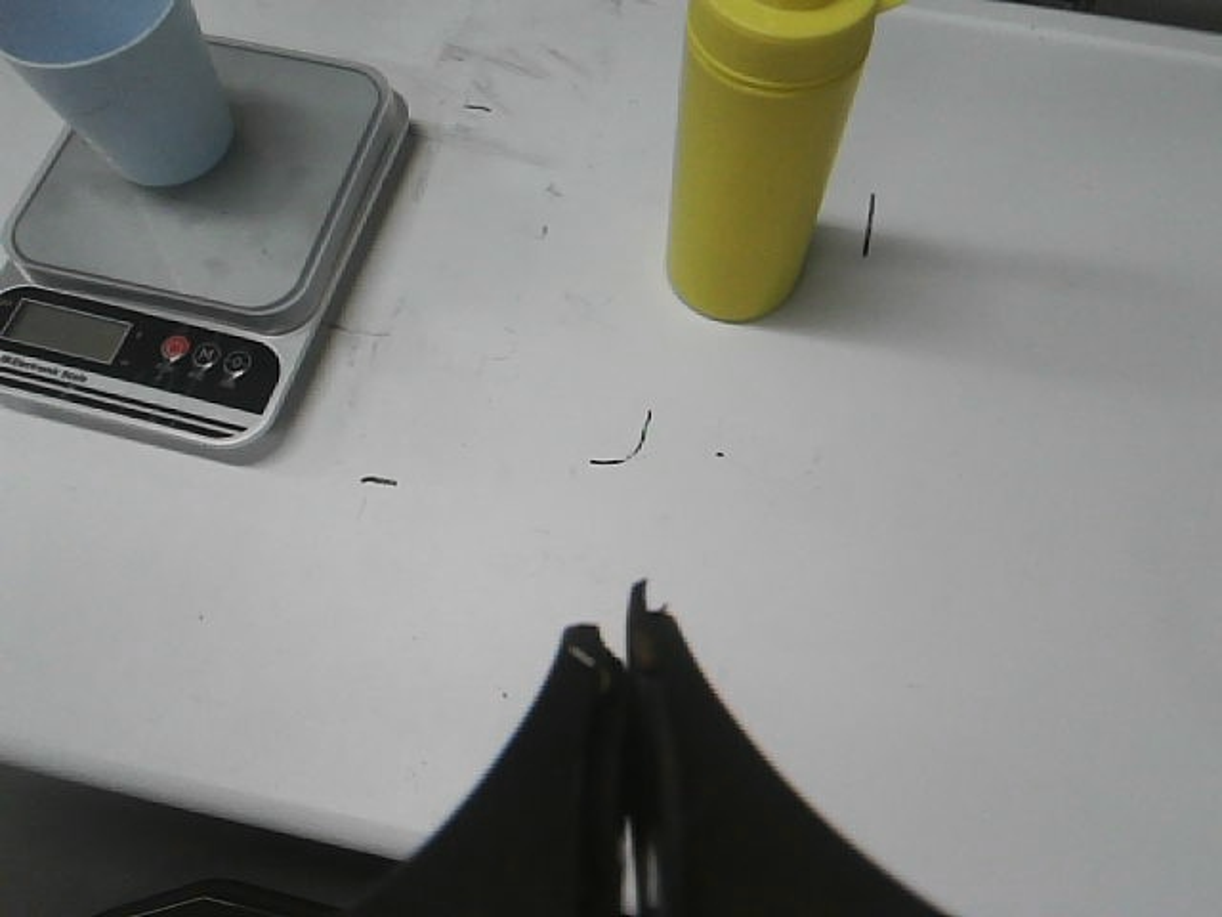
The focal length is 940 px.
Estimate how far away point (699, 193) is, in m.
0.368
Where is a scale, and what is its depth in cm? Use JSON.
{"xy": [163, 310], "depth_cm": 41.9}
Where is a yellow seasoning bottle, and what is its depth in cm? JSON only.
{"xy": [770, 65], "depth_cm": 29.5}
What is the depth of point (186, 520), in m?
0.399
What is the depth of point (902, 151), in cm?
48.0
